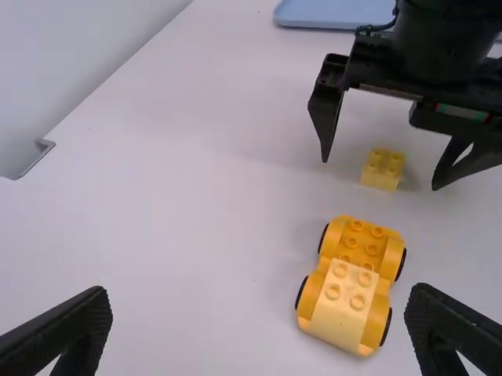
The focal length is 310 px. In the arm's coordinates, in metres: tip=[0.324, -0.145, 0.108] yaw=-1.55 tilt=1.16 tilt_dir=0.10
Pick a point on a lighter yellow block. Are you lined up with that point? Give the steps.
Lighter yellow block: at (343, 301)
Spot straight below the gripper: below the image
Gap right in the image ≈ 0.034 m
Gap up in the image ≈ 0.035 m
Image right, in the arm's axes = (cos(yaw), sin(yaw)) = (cos(-1.55), sin(-1.55)) = (0.021, -1.000)
Image up, in the arm's axes = (-sin(yaw), cos(yaw)) = (1.000, 0.021)
Move = gap right * image right + gap up * image up = 0.034 * (0.021, -1.000) + 0.035 * (1.000, 0.021) = (0.036, -0.033) m
Goal = tip + move = (0.324, -0.145) + (0.036, -0.033) = (0.360, -0.178) m
Distance to move = sqrt(0.036^2 + (-0.033)^2) = 0.049 m
Lined up (within 0.02 m)? 0.049 >= 0.02, so no
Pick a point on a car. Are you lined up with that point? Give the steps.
Car: at (363, 242)
Spot straight below the gripper: below the image
Gap right in the image ≈ 0.058 m
Gap up in the image ≈ 0.085 m
Image right, in the arm's axes = (cos(yaw), sin(yaw)) = (cos(-1.55), sin(-1.55)) = (0.021, -1.000)
Image up, in the arm's axes = (-sin(yaw), cos(yaw)) = (1.000, 0.021)
Move = gap right * image right + gap up * image up = 0.058 * (0.021, -1.000) + 0.085 * (1.000, 0.021) = (0.086, -0.056) m
Goal = tip + move = (0.324, -0.145) + (0.086, -0.056) = (0.410, -0.201) m
Distance to move = sqrt(0.086^2 + (-0.056)^2) = 0.103 m
Lined up (within 0.02 m)? 0.103 >= 0.02, so no
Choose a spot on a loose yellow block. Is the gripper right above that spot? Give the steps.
Loose yellow block: at (383, 168)
Spot straight below the gripper: below the image
Gap right in the image ≈ 0.091 m
Gap up in the image ≈ 0.158 m
Image right, in the arm's axes = (cos(yaw), sin(yaw)) = (cos(-1.55), sin(-1.55)) = (0.021, -1.000)
Image up, in the arm's axes = (-sin(yaw), cos(yaw)) = (1.000, 0.021)
Move = gap right * image right + gap up * image up = 0.091 * (0.021, -1.000) + 0.158 * (1.000, 0.021) = (0.160, -0.088) m
Goal = tip + move = (0.324, -0.145) + (0.160, -0.088) = (0.484, -0.233) m
Distance to move = sqrt(0.160^2 + (-0.088)^2) = 0.183 m
Lined up (within 0.02 m)? 0.183 >= 0.02, so no
